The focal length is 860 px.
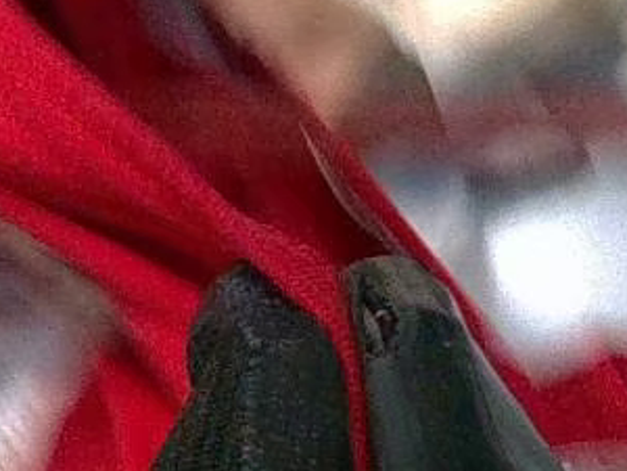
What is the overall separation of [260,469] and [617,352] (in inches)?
7.03

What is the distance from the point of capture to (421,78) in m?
0.253

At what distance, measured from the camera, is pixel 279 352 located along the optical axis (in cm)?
6.8

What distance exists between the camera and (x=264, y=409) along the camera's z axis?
0.063 m

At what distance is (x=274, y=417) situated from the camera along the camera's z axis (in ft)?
0.205

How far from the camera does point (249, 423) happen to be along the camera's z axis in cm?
6.2

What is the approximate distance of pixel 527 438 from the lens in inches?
2.60

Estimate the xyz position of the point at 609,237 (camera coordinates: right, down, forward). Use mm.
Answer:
(80, 1, 236)

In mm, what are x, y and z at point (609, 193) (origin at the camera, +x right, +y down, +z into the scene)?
(81, -11, 241)

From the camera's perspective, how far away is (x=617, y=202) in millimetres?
239

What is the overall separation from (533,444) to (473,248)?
7.55 inches

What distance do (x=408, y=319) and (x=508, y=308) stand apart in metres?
0.177

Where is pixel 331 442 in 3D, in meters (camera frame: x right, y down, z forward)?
(0.001, 0.015, 0.063)

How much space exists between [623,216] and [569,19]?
0.196ft

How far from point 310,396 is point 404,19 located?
21.6cm

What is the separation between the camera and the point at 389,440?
0.207 feet

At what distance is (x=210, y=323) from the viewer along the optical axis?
0.076m
